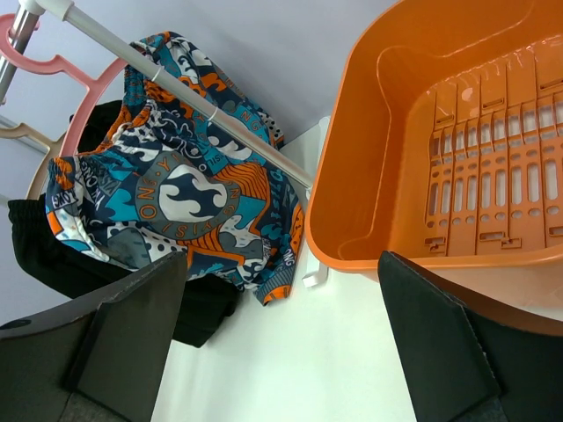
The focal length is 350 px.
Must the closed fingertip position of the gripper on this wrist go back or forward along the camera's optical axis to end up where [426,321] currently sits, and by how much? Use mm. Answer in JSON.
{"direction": "back", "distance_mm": 46}

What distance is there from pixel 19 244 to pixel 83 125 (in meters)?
0.182

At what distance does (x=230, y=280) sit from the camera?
637mm

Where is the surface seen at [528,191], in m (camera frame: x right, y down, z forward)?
(0.266, -0.026, 0.372)

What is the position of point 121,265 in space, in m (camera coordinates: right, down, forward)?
(-0.209, 0.065, 0.438)

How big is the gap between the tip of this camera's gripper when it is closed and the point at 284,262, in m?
0.450

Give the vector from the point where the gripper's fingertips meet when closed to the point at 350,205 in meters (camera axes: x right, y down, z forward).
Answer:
(0.082, -0.031, 0.274)

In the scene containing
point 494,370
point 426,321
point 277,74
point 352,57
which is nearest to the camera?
point 494,370

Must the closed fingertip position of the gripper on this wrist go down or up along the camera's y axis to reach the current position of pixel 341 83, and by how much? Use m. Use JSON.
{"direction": "up", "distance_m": 0.193}

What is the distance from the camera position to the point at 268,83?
28.94 inches

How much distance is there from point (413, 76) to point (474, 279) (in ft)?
1.216

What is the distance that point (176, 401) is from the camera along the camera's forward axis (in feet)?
2.184

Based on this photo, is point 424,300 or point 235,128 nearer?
point 424,300

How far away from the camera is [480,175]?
42.0 cm

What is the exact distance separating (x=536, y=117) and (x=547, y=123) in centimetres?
1.6

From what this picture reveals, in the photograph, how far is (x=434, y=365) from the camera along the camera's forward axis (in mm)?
97

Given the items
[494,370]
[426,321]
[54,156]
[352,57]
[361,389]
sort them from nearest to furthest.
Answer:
[494,370] < [426,321] < [361,389] < [352,57] < [54,156]

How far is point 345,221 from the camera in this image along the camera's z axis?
0.410 meters

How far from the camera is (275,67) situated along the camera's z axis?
70.4 centimetres

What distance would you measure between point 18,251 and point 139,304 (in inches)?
18.61

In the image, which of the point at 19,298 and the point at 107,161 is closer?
the point at 107,161

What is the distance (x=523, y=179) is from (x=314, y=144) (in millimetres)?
434

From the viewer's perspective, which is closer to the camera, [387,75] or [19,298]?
[387,75]

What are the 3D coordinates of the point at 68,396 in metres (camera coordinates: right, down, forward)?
(-0.045, 0.038, 0.070)

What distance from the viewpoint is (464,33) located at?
1.521 ft

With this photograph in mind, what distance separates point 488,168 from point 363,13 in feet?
1.232

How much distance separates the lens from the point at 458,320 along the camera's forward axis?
0.083 metres
